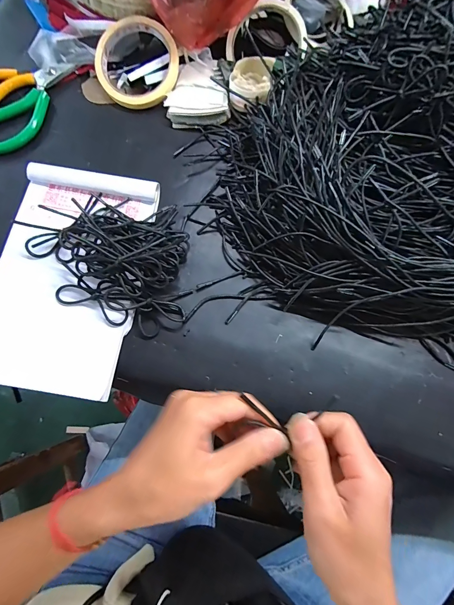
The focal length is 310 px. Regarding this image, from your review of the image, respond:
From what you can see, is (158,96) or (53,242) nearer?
(53,242)

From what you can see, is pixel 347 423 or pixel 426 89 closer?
pixel 347 423

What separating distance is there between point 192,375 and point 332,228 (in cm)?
18.8

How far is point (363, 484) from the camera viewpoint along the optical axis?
0.614 feet

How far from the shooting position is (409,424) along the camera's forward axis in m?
0.287

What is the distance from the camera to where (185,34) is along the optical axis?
338mm

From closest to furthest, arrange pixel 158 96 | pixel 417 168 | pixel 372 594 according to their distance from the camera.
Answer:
pixel 372 594 → pixel 417 168 → pixel 158 96

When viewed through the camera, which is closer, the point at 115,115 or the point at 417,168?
the point at 417,168

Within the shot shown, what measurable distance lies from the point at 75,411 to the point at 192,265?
3.181 feet

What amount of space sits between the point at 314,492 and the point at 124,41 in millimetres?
474

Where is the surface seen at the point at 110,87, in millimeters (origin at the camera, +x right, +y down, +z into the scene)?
(-133, -245, 350)

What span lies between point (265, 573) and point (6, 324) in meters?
0.404

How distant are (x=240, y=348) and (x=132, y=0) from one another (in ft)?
1.298

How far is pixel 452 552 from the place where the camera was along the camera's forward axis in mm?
362

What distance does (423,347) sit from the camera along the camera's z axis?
30.9 centimetres

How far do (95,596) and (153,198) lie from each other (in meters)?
0.401

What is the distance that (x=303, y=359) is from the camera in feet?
0.971

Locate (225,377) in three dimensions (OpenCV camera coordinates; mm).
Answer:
(-1, 70, 288)

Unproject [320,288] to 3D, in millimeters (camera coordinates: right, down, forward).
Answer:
(87, -13, 285)

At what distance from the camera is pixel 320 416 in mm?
217

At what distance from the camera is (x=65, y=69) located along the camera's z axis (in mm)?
355

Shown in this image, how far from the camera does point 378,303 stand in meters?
0.285

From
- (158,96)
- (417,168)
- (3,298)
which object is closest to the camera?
(3,298)
